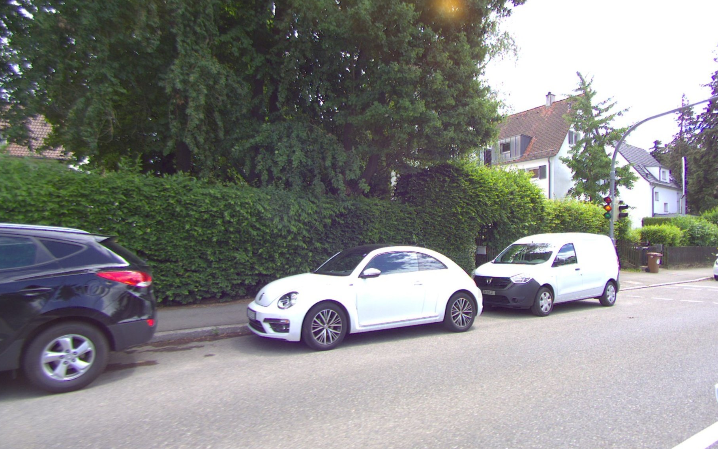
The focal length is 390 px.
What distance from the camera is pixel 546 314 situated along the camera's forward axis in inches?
317

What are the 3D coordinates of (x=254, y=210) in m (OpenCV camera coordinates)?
(-2.33, -0.31, 8.65)

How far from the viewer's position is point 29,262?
3.93 m

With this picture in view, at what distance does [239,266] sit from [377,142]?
498 centimetres

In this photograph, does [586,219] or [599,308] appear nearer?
[599,308]

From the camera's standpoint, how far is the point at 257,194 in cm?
875

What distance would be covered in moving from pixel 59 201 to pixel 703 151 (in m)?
56.3

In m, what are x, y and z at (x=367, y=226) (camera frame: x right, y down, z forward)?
(0.22, 0.04, 10.28)

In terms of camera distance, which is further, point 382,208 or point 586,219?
point 586,219

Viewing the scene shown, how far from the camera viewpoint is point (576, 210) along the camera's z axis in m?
16.0

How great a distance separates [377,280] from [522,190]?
31.9 feet

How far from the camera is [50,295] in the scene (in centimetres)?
387

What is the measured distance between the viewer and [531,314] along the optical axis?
26.8 feet

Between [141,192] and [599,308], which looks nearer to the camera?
[141,192]

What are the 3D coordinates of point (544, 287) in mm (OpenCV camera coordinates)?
(4005, 1309, 8388)

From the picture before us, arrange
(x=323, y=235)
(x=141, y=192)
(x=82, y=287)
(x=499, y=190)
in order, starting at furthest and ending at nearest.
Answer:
(x=499, y=190), (x=323, y=235), (x=141, y=192), (x=82, y=287)

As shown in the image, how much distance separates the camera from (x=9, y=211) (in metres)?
6.54

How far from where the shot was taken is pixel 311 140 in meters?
10.2

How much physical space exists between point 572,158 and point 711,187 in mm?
27700

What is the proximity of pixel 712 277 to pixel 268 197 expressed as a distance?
61.6ft

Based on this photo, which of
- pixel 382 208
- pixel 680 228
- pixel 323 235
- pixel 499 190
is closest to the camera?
pixel 323 235

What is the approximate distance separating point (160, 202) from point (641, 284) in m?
16.1

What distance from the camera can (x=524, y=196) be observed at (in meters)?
13.7
